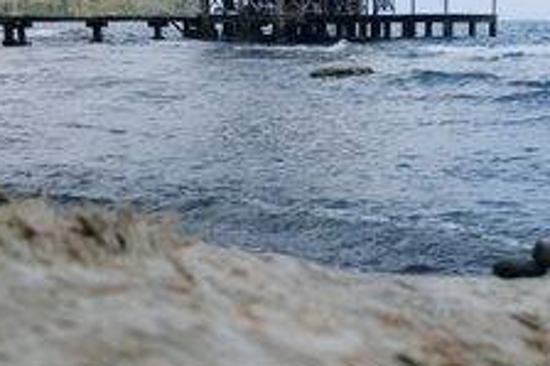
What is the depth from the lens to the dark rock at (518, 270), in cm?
580.1
